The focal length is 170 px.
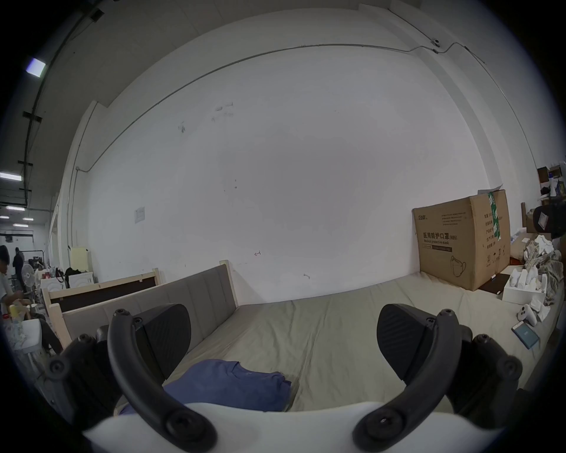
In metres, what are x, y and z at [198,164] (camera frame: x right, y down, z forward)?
(-0.773, -0.573, 1.345)

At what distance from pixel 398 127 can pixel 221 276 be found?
75.02 inches

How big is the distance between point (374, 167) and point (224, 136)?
51.19 inches

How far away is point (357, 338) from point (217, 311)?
816 millimetres

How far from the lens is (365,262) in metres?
1.111

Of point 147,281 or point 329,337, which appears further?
point 147,281

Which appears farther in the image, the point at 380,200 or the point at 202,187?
the point at 202,187

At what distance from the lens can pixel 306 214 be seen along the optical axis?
1.194m

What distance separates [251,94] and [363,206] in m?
1.478

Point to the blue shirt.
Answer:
(233, 386)

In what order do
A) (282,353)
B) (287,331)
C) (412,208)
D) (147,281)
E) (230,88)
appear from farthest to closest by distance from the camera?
(230,88) > (147,281) > (412,208) > (287,331) > (282,353)

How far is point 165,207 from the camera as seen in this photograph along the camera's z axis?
138.7 cm

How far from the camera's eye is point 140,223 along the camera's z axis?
1449 mm

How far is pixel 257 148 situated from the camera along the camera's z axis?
50.00 inches

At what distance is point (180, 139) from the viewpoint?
1399 millimetres

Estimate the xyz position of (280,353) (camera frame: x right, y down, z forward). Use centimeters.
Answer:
(-1.1, 51.6, 55.9)

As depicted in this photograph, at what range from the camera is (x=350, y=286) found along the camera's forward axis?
1.121 meters

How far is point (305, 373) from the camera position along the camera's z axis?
42.0cm
